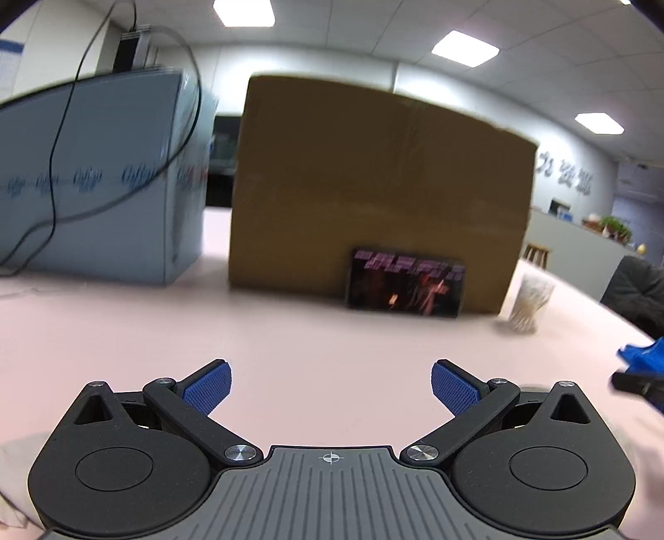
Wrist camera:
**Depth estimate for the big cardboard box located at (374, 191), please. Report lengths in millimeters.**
359 millimetres.

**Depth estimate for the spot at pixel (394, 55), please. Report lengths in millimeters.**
3123 millimetres.

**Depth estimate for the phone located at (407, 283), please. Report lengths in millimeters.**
382 millimetres.

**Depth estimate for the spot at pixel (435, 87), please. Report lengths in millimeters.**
3184 millimetres.

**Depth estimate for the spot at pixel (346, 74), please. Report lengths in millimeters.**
3386 millimetres.

